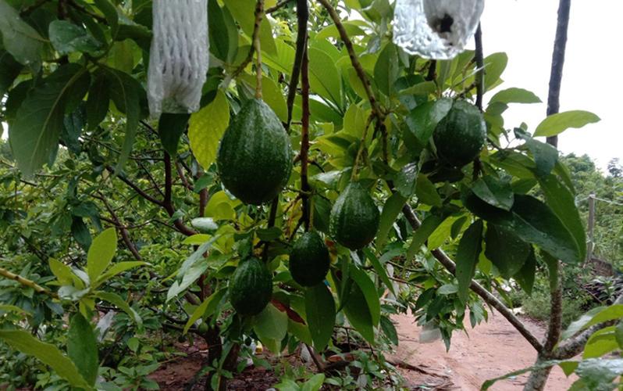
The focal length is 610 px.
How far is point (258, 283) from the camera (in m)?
0.885
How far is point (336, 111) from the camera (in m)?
1.092
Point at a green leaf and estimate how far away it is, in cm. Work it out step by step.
Location: (531, 225)
Opposite edges: (468, 195), (579, 252)
Apparent span = √((579 - 468)² + (252 - 195)²) = 125 px
Real span ≈ 15.7 cm
Depth = focal length · real span / apparent span = 610 · 15.7 / 125 = 76.6 cm
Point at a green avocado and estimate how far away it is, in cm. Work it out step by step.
Location: (254, 154)
Opposite edges: (253, 204), (257, 98)
Apparent span = √((257 - 253)² + (204 - 98)²) = 106 px
Real span ≈ 12.7 cm
Depth = focal length · real span / apparent span = 610 · 12.7 / 106 = 73.1 cm
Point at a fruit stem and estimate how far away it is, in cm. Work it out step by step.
Location: (361, 149)
Opposite edges: (352, 181), (372, 111)
Apparent span = √((372 - 352)² + (181 - 111)²) = 73 px
Real span ≈ 10.4 cm
Depth = focal length · real span / apparent span = 610 · 10.4 / 73 = 86.9 cm
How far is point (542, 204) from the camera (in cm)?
77.1
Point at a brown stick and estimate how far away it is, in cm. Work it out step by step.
Location: (477, 286)
Opposite edges: (402, 211), (541, 349)
Apparent span = √((541 - 402)² + (349 - 211)²) = 196 px
Real span ≈ 43.9 cm
Depth = focal length · real span / apparent span = 610 · 43.9 / 196 = 136.6 cm
